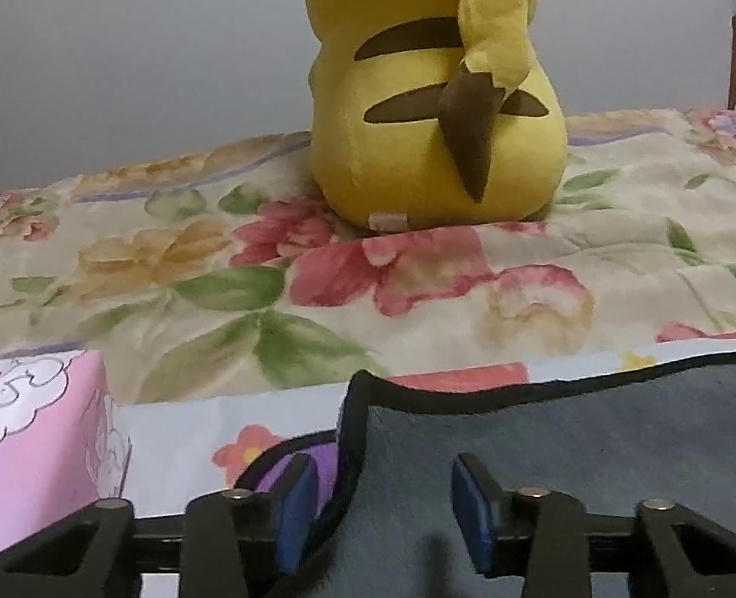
Tell me how far into the scene the dark grey towel @ [652, 457] sits, measured from the camera. [centimetres]

The distance from the camera to the dark grey towel @ [652, 457] comes out to 19.9 cm.

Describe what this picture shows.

A gripper is in front of a grey cloth item with black edging, with a pink box to the left and a yellow plush toy sitting on floral fabric behind.

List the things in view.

A yellow plush toy, floral fabric, a pink and white box, a grey cloth item with black trim and a purple part, and gripper fingers.

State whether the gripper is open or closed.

Open

